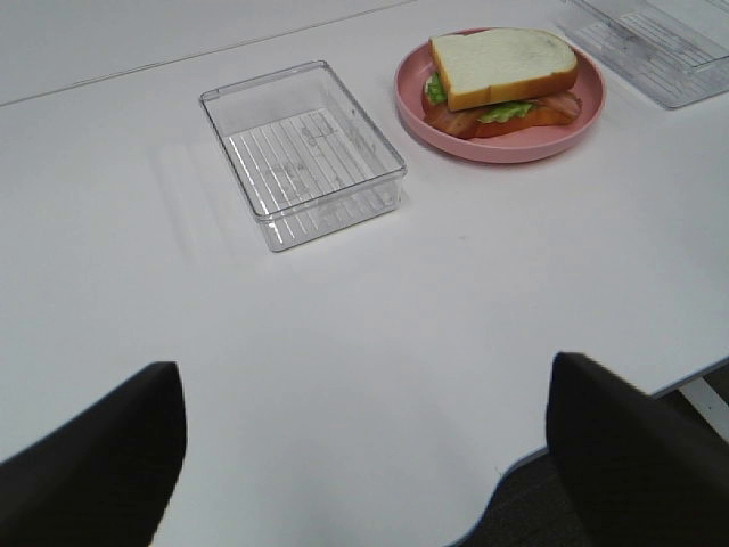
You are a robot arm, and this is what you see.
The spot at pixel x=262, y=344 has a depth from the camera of 16.2 in.
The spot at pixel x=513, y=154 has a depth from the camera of 20.1 in.
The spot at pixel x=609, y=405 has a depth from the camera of 3.7 in.
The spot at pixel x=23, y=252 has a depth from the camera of 18.9 in.
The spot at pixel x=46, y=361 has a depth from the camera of 16.1 in.
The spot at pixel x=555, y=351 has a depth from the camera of 15.6 in.
